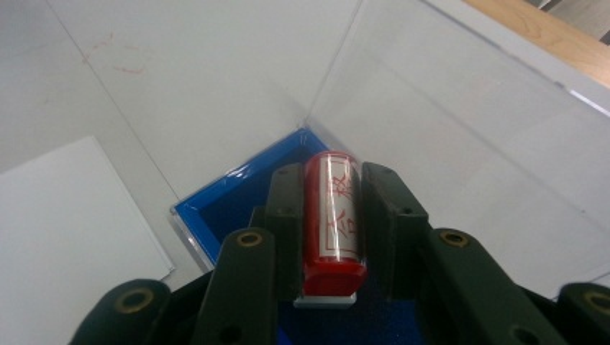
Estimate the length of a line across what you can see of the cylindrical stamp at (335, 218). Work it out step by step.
Actual size ≈ 4.5 cm
Edges: (335, 151), (335, 295)
Size in the image = 295 − 151 = 144 px
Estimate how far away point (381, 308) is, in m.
0.13
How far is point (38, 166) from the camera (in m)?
0.17
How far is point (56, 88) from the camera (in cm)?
20.5
